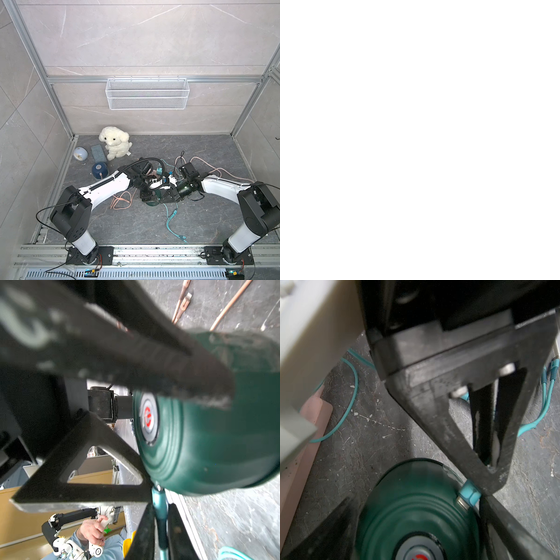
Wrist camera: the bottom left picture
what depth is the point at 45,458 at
11.2 centimetres.
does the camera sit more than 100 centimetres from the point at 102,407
No.
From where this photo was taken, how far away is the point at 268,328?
11.7 centimetres.
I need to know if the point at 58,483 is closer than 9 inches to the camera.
Yes.
